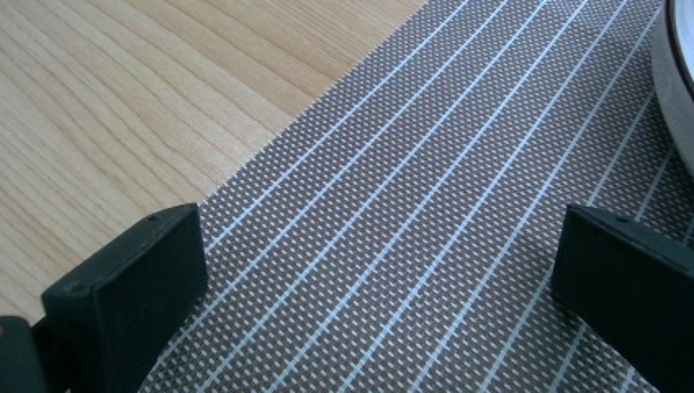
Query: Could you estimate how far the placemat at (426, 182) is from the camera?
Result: About 4.2 inches
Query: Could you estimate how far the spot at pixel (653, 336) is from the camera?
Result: About 2.4 inches
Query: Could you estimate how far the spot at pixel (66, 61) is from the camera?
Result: About 5.3 inches
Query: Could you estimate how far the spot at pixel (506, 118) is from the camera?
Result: About 4.7 inches
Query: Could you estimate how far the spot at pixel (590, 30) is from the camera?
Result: About 5.4 inches
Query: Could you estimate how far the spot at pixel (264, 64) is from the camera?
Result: About 5.2 inches
